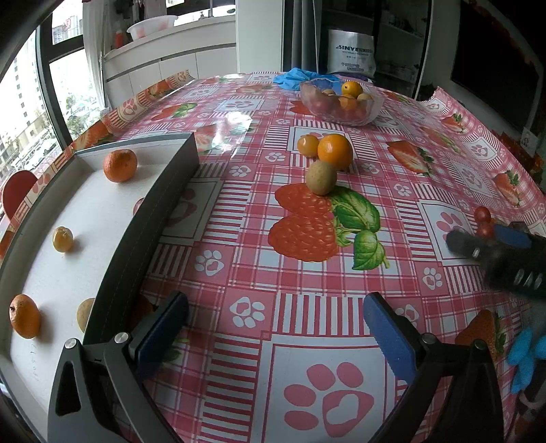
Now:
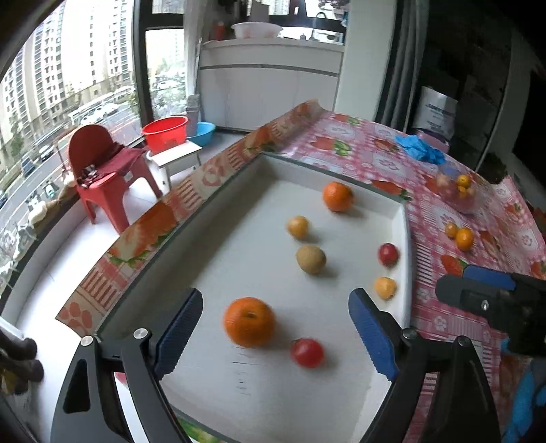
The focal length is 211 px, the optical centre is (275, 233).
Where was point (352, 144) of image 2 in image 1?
[203, 100]
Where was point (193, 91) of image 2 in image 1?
[104, 105]
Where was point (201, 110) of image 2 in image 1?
hidden
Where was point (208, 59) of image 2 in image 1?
[112, 70]
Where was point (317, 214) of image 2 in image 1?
[105, 193]
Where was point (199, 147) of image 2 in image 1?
hidden
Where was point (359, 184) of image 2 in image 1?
[144, 140]
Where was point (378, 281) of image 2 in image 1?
hidden
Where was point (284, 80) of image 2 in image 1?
[184, 66]
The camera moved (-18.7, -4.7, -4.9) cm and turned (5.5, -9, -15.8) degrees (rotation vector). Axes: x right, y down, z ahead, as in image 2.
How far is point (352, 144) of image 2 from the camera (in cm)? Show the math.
Match in image 1: (203, 100)
Lens distortion: too large to triangulate
Depth ≈ 42.0 cm
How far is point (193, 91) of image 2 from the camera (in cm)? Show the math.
Match in image 1: (104, 105)
Lens distortion: too large to triangulate
Depth ≈ 133.4 cm
